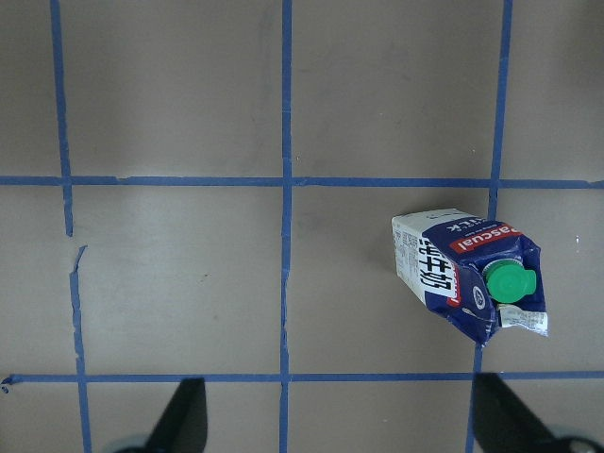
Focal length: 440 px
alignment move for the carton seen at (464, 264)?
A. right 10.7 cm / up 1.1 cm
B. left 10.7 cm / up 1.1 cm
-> A
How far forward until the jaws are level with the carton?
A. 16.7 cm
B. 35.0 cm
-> A
